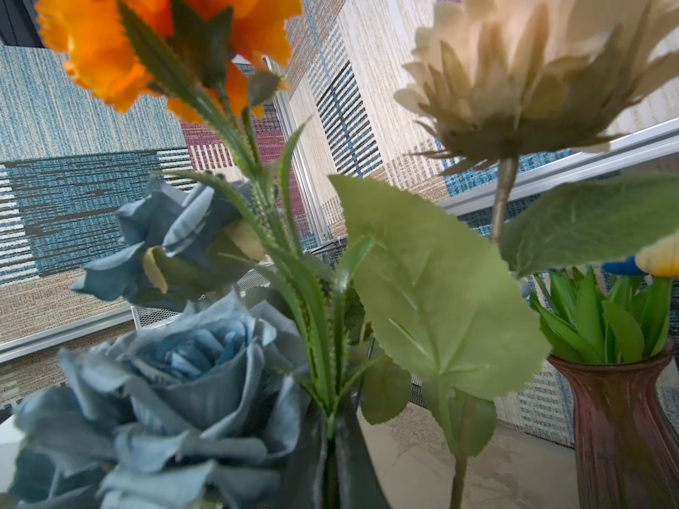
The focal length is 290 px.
(1) how much further is the spot at pixel (85, 303) than the spot at pixel (478, 111) from the cam
Solution: 46.0 cm
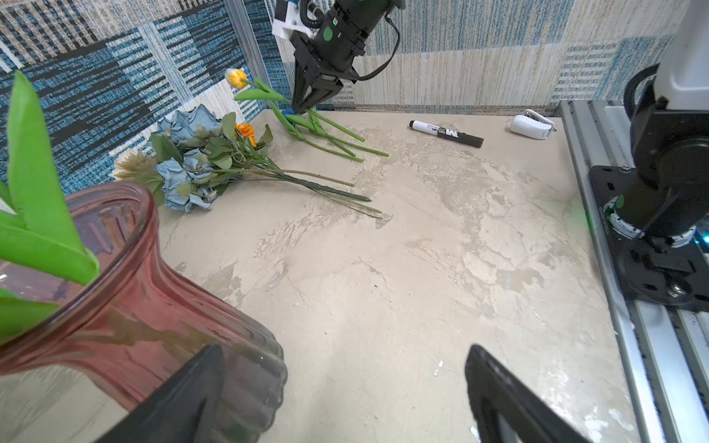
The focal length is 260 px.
(2) how much further is the spot at pixel (500, 50) than the spot at pixel (90, 396) from the cam
Solution: 21.5 cm
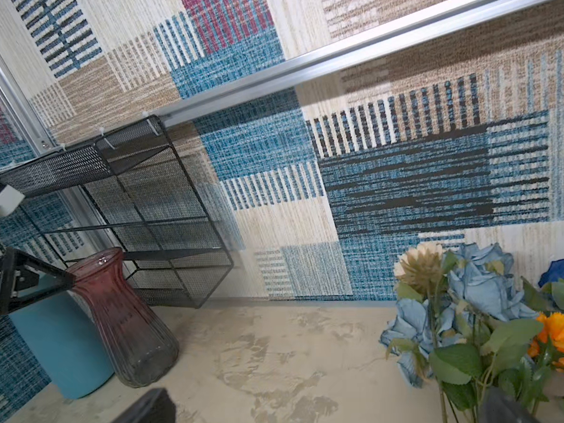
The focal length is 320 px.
(3) how much further is the spot at pixel (402, 32) than the spot at pixel (453, 369) from the cam
Solution: 6.6 cm
